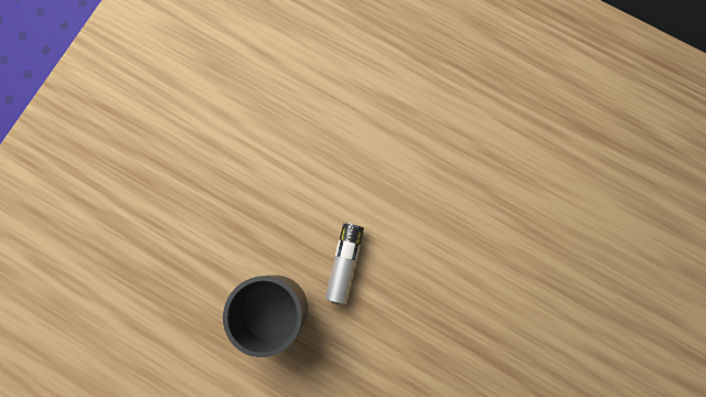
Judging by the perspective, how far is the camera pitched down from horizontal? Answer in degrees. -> 82 degrees.
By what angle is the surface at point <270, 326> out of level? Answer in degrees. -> 0 degrees.
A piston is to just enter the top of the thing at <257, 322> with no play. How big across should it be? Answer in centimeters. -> 4 cm.
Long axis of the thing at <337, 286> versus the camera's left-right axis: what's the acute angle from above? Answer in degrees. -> 77 degrees.
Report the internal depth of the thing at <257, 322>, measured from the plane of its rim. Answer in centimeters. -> 3 cm.
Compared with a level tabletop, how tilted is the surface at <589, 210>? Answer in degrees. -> 0 degrees.
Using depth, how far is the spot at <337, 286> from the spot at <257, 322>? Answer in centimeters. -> 6 cm.
